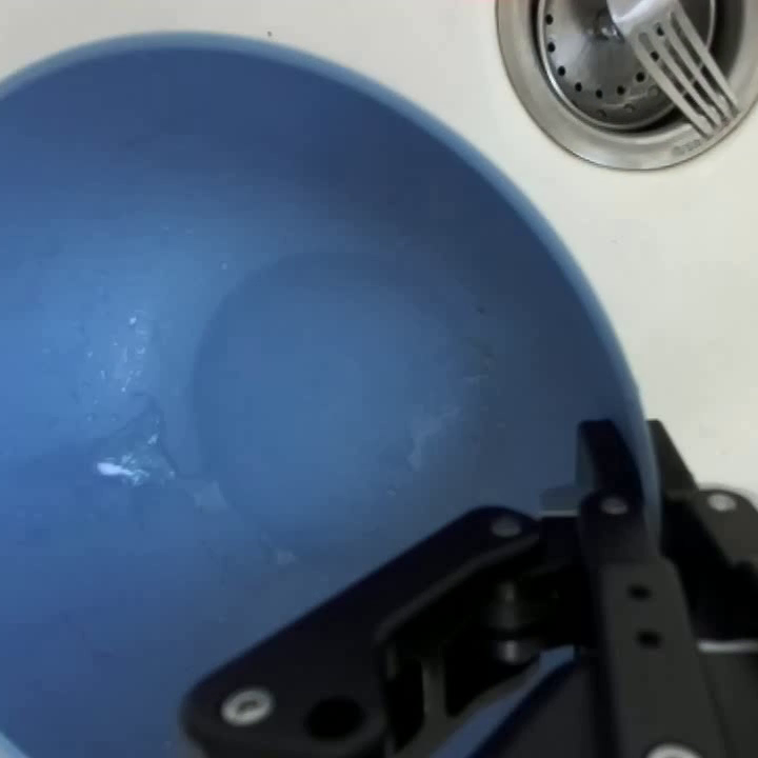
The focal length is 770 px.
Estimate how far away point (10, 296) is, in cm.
19.5
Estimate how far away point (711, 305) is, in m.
0.326
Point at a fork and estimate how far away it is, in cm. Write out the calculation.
Position in the image: (679, 67)
Endpoints: (653, 78), (702, 39)
Size in the image = √((702 - 653)² + (78 - 39)²) = 63 px
Real size ≈ 2.4 cm
Depth = focal length × real size / size in the image = 770 × 2.4 / 63 = 29.3 cm
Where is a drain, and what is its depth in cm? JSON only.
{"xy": [543, 83], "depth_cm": 30.0}
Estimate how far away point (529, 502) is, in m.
0.201
